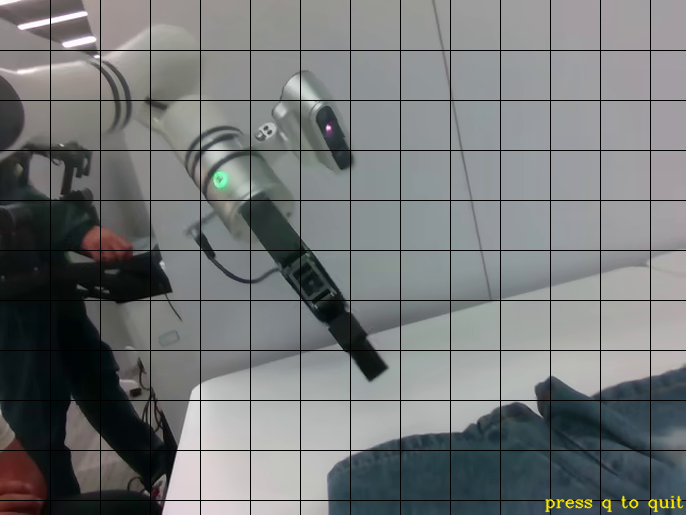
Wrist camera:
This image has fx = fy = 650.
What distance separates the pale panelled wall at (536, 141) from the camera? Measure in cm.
~83.4 cm.
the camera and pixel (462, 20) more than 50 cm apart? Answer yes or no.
Yes.
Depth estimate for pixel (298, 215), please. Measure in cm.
~81.7 cm.
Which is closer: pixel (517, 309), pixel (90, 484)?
Pixel (517, 309).
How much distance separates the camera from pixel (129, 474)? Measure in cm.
~210.1 cm.
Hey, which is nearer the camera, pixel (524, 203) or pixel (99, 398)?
Pixel (524, 203).
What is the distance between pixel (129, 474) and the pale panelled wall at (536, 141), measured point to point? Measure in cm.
~179.2 cm.
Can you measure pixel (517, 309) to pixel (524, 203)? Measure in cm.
~14.6 cm.
